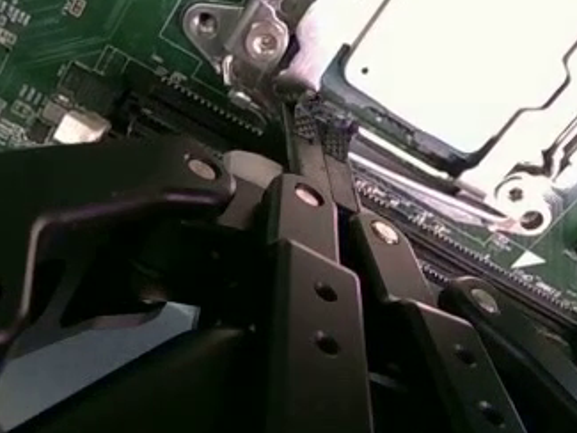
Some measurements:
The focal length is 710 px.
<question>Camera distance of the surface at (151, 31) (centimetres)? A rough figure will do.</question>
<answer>15 cm, roughly.</answer>
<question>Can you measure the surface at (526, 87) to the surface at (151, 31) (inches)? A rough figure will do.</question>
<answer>Around 3 in, point to point.</answer>
